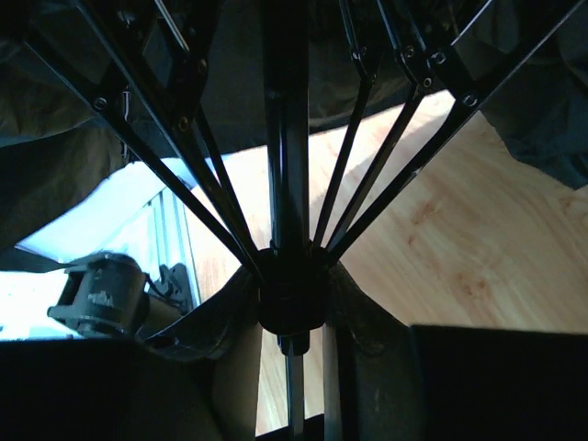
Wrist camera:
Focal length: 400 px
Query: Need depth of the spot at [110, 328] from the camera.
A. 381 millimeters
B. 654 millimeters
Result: A
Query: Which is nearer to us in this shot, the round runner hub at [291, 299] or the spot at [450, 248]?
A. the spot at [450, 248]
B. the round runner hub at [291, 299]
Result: B
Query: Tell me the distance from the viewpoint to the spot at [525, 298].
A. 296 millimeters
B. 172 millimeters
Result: A
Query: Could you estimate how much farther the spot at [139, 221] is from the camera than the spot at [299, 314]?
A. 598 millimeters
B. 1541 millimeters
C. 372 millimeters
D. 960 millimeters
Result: A
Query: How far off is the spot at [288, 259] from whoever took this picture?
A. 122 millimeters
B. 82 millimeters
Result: A
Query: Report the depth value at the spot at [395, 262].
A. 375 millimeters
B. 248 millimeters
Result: A
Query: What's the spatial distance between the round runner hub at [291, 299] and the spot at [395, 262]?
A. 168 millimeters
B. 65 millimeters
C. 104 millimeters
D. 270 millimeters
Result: D
